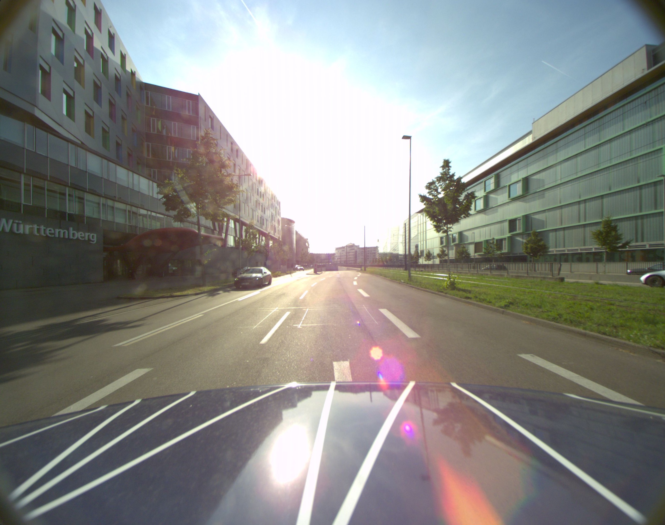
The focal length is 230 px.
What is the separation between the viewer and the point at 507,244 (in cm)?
4867

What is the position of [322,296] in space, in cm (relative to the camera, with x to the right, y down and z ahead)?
(-57, 160, 1180)

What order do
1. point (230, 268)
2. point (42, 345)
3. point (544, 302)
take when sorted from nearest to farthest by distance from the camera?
point (42, 345) → point (544, 302) → point (230, 268)

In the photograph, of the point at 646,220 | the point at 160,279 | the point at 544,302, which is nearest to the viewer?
the point at 544,302

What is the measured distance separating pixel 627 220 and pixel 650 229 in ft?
8.96

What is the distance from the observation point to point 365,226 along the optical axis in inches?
1872

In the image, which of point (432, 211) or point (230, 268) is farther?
point (230, 268)

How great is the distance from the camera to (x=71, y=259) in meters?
18.0

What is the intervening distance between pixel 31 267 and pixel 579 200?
61088mm

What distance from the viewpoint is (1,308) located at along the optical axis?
31.9 ft

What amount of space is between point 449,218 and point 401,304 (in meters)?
4.59

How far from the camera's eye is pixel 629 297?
381 inches

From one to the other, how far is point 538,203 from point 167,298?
5640cm

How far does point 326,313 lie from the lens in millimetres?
7991

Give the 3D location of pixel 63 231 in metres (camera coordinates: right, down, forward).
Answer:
(-20.18, -2.54, 17.44)

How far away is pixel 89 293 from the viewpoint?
1432cm

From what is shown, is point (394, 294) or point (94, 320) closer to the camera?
point (94, 320)

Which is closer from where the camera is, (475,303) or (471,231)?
(475,303)

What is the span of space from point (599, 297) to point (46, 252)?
3206 centimetres

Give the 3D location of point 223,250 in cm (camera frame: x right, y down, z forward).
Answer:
(-2059, -276, 4363)

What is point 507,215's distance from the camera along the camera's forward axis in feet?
162

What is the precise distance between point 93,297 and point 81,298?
50 cm

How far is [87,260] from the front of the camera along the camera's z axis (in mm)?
19161
